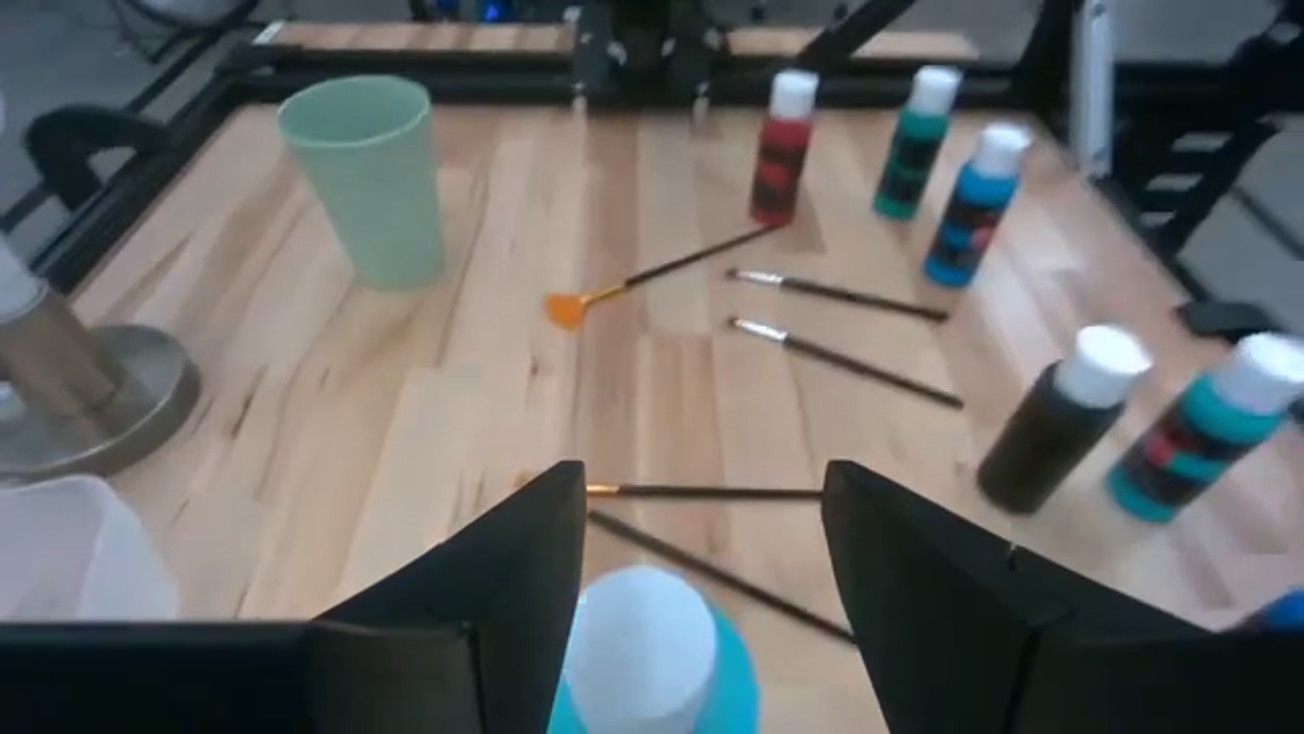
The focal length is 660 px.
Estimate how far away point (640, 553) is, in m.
0.30
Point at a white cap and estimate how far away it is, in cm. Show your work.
Location: (1097, 374)
Opposite edges: (1080, 405), (1125, 330)
Apparent size = √((1125 - 1080)² + (405 - 330)²) = 87 px
Real size ≈ 3.5 cm
Depth = focal length · real size / apparent size = 660 · 3.5 / 87 = 26.6 cm
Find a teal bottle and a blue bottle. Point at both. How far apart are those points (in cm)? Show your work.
Teal bottle: pixel (926, 113), depth ≈ 43.3 cm
Blue bottle: pixel (989, 174), depth ≈ 38.2 cm
Offset in the image plane ≈ 5.8 cm
Depth offset = 43.3 - 38.2 = 5.1 cm
Straight-line distance = √(offset in the image plane² + depth offset²) = √(5.8² + 5.1²) = 7.7 cm
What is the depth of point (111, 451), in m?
0.32
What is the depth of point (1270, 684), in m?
0.04
